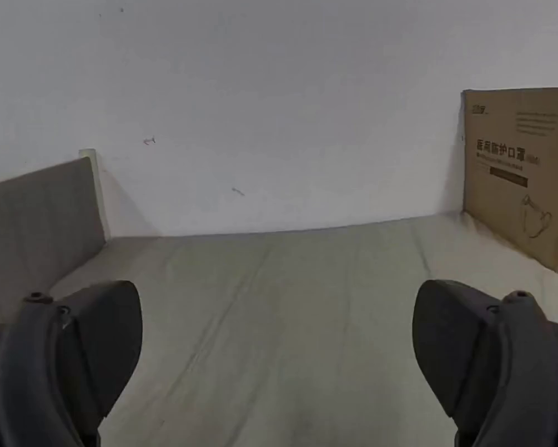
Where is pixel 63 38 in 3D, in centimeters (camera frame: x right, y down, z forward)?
(-93.6, -72.6, 97.2)

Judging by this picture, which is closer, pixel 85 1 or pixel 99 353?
pixel 99 353

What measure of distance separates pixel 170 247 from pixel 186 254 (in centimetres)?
10.4

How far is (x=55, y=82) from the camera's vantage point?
1042 millimetres

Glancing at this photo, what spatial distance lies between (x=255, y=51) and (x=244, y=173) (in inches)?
17.85

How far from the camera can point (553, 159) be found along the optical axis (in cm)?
64.2

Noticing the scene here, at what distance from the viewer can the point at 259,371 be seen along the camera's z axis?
0.566 meters

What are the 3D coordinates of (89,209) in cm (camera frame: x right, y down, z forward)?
(-72.9, -1.9, 108.7)

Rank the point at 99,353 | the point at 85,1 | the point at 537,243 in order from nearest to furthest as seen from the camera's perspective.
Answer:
the point at 99,353 < the point at 537,243 < the point at 85,1

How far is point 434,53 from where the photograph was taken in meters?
0.982

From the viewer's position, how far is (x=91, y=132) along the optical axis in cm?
112.0

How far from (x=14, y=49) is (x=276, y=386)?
1.691 meters

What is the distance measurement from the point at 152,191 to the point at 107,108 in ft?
1.263

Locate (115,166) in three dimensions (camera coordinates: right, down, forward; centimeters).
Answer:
(-67.2, -20.6, 117.0)

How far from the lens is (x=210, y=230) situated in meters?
1.252

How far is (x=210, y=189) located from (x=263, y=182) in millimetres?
207

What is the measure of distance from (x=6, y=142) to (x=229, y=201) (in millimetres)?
1174

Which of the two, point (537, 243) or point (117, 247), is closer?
point (537, 243)

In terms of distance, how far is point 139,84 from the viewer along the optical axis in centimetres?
105.0

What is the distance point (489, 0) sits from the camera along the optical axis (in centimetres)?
87.5

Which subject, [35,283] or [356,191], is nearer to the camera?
[35,283]

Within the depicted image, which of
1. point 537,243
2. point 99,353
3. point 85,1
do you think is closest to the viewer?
point 99,353

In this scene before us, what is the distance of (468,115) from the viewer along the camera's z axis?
105.7 cm
